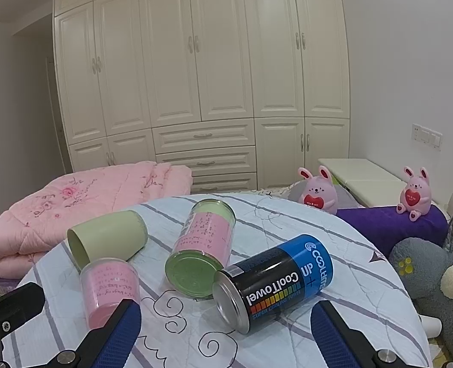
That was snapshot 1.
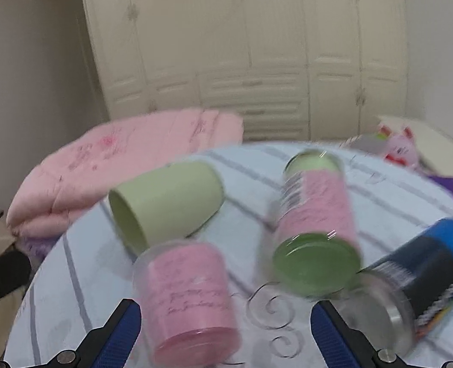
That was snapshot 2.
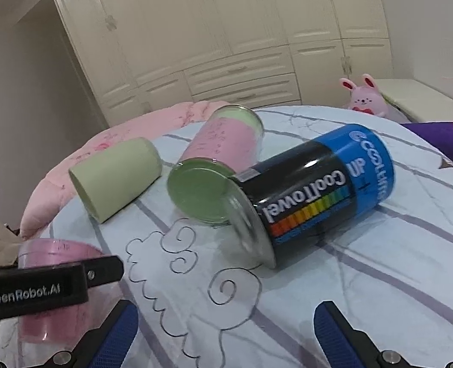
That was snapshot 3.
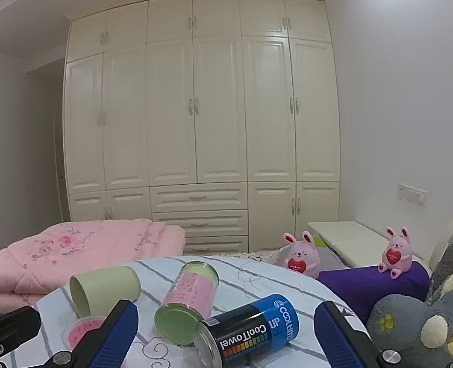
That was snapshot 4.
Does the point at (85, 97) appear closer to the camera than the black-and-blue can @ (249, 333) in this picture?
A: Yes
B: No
B

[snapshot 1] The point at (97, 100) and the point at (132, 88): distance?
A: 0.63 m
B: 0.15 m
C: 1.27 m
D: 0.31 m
D

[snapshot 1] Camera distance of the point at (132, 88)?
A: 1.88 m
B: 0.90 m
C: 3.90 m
A

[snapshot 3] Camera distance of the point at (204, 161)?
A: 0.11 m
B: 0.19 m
B

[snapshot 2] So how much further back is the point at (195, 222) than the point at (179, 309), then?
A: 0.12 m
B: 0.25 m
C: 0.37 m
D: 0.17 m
A

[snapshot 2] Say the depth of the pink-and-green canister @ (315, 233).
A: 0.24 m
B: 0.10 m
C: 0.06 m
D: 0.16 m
D

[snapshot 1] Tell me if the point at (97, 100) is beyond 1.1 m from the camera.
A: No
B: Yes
B

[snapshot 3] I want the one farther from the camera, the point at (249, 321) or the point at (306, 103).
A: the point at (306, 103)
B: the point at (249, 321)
A

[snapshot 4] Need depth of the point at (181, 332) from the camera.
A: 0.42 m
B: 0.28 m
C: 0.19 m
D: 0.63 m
B

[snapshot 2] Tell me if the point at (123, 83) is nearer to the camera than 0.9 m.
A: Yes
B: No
B

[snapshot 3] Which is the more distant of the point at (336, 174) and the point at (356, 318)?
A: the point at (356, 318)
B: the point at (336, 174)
B

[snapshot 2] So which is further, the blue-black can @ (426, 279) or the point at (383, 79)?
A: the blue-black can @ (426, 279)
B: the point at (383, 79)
B

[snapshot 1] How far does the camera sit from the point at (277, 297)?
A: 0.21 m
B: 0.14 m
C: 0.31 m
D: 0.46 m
A

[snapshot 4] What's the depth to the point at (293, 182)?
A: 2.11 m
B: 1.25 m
A

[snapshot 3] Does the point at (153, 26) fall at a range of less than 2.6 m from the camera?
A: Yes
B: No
A

